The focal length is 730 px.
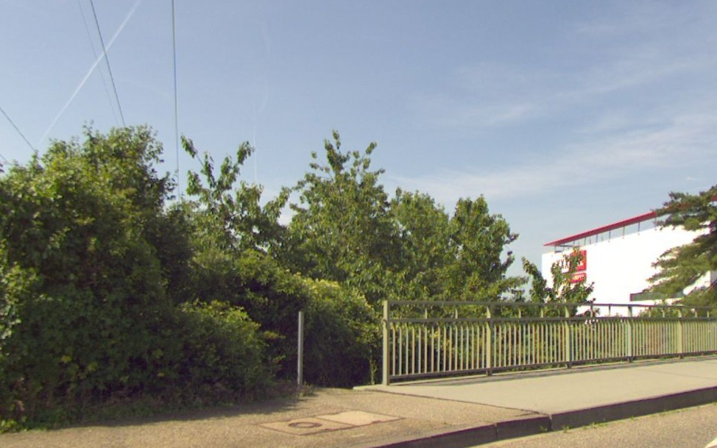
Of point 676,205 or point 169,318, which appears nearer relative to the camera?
point 169,318

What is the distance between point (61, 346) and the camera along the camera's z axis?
7.36m

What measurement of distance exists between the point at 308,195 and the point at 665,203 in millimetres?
31507

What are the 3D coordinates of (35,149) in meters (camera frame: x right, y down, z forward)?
(-5.07, -1.12, 11.35)

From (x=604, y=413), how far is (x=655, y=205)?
1607 inches

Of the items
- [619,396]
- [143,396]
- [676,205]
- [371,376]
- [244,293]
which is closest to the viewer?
[143,396]

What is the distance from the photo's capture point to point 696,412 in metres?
9.58

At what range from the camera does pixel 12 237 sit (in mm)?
7569

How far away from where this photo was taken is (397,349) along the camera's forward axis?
10793mm

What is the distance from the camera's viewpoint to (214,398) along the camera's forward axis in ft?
28.1

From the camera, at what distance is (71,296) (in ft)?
24.6

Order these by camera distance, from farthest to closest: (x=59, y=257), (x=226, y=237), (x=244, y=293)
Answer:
(x=226, y=237) → (x=244, y=293) → (x=59, y=257)

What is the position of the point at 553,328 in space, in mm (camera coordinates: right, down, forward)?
(4504, 2353, 17072)

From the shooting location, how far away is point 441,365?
1142 cm

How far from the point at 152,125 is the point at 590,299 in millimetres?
10852

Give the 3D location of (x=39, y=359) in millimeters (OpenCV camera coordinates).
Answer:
(-3221, 1307, 7138)

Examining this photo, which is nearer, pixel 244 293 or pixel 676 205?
pixel 244 293

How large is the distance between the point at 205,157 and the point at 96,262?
709 cm

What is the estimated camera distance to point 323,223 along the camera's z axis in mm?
18000

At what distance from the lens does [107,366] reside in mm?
7663

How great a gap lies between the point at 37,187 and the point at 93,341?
5.62 feet

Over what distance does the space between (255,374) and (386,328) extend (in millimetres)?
3870

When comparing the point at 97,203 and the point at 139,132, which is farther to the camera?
the point at 139,132
